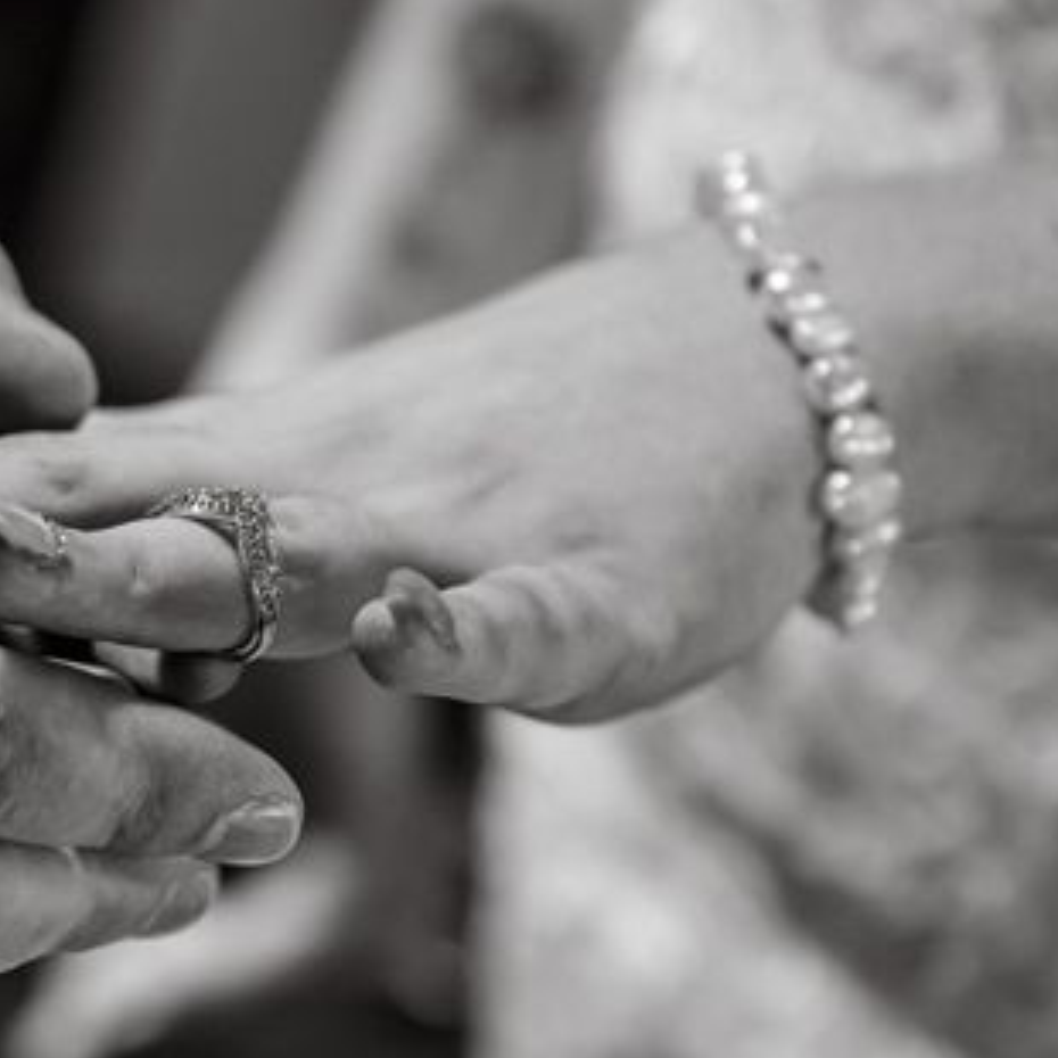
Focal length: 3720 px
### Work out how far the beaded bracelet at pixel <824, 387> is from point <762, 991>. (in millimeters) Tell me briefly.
Somewhere around 167 mm.

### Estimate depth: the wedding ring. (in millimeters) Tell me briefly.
About 450 mm from the camera.

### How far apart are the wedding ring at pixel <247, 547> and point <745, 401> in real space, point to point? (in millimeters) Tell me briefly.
It comes to 78 mm.

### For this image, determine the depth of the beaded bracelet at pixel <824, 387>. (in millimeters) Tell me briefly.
It's about 488 mm away.

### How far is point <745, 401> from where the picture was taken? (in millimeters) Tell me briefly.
Roughly 486 mm from the viewpoint.

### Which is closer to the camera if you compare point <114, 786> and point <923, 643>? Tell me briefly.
Pretty sure it's point <114, 786>.

